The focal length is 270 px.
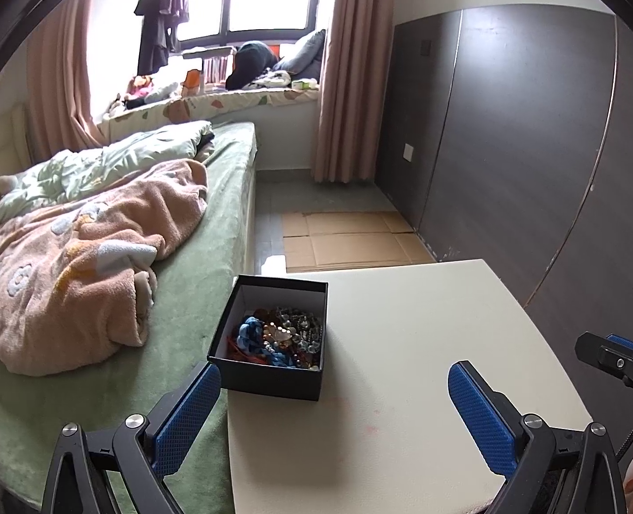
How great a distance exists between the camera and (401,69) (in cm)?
128.1

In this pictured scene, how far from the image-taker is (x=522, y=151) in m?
0.625

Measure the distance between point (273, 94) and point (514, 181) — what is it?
4.626 feet

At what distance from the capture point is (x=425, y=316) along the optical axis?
13.50 inches

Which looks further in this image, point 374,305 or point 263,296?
point 374,305

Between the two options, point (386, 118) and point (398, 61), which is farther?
point (386, 118)

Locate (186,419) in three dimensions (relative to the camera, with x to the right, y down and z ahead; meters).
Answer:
(-0.045, 0.052, 0.071)

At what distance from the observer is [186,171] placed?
1.950ft

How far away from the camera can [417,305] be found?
1.173 feet

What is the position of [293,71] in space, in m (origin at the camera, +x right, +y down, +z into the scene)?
(-0.172, -1.274, 1.548)

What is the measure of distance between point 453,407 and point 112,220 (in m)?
0.568

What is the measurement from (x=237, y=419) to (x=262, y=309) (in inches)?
5.48

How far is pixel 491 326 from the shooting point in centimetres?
32.4

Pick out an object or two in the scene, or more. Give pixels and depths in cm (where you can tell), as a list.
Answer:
- small open black box [272,336]: 26.6 cm
- dark wardrobe [530,152]: 59.6 cm
- green sheet [188,294]: 35.6 cm
- pink blanket [78,280]
- cream table [397,373]: 27.3 cm

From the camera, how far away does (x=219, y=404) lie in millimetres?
236

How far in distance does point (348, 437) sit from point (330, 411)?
1.29 inches

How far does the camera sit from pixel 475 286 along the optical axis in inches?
15.35
